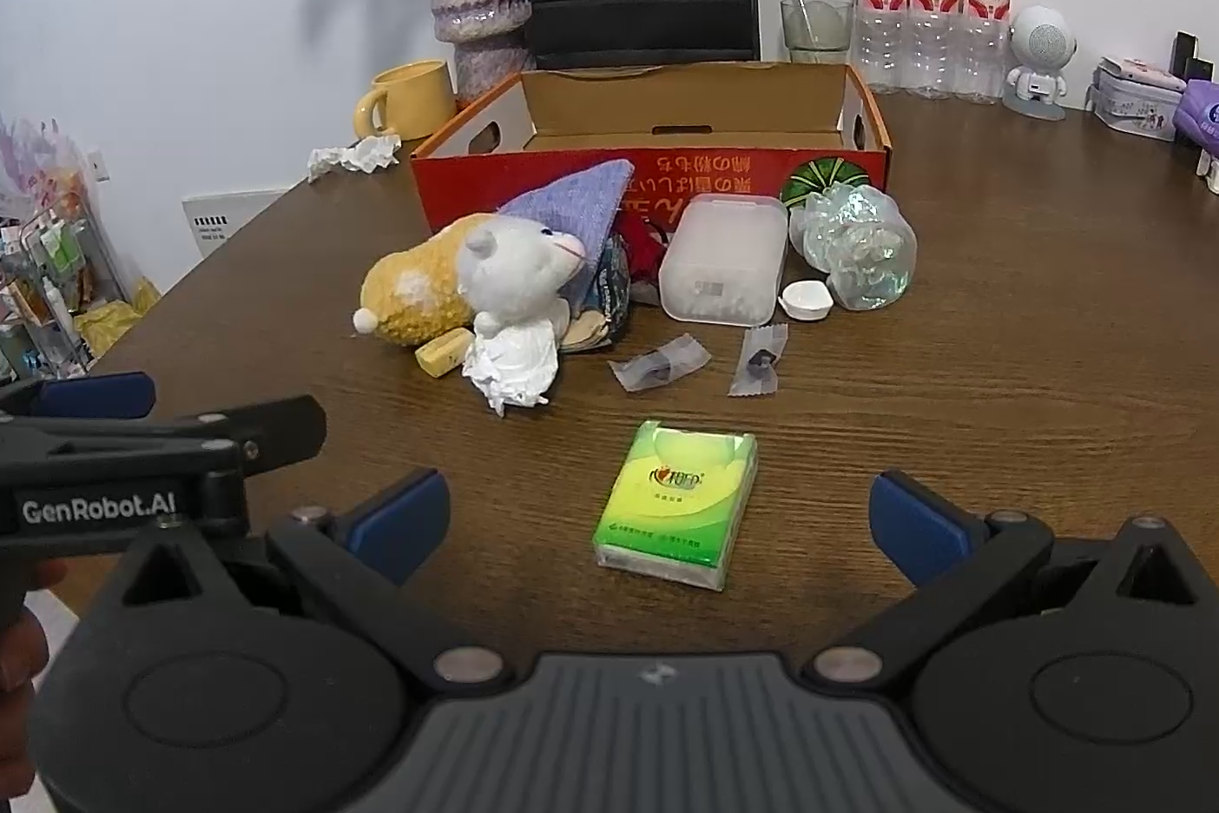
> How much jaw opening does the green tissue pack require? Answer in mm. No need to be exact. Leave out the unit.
51
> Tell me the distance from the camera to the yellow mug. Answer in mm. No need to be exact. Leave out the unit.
680
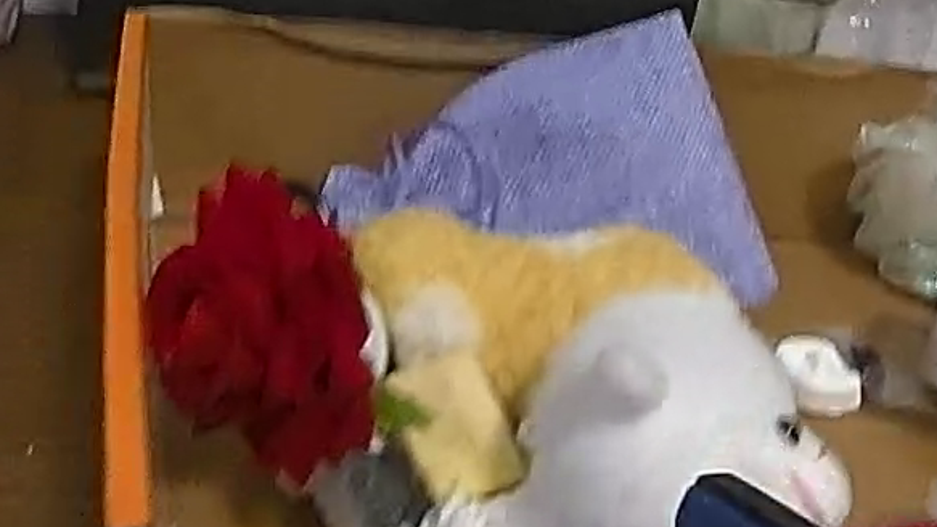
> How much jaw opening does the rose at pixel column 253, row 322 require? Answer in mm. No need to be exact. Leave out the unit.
46
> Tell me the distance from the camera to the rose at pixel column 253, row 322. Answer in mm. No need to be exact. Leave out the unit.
223
